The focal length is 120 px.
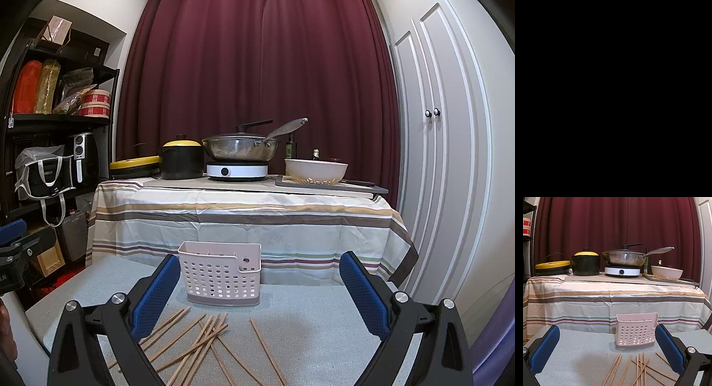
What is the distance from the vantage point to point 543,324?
0.646m

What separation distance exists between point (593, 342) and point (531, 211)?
1.293m

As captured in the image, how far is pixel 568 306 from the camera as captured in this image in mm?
638

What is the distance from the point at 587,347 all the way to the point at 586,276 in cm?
48.6

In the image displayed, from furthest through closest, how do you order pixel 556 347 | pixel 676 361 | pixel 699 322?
pixel 699 322
pixel 556 347
pixel 676 361

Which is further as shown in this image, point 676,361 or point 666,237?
point 666,237

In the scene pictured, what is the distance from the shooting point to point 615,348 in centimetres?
46.2

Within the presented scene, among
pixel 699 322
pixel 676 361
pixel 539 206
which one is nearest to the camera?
pixel 676 361

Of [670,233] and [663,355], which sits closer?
[663,355]

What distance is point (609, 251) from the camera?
71.3 cm

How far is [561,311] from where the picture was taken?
0.642 metres

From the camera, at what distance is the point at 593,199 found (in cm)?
92.0

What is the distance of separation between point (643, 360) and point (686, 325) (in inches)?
17.13

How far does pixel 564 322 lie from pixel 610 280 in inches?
15.83

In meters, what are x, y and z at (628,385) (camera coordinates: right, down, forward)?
(0.045, 0.300, 0.280)

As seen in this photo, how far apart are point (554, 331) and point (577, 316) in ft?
1.947

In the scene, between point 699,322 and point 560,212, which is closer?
point 699,322

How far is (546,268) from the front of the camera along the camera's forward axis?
2.247 ft

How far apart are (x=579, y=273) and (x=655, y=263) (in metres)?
0.746

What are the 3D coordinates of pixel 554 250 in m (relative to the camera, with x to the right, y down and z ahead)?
(-0.642, -0.434, 1.017)

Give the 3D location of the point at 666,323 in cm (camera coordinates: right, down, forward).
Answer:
(30.9, 19.4, 65.6)

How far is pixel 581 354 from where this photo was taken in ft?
1.317

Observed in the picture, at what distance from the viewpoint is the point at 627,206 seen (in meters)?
0.915
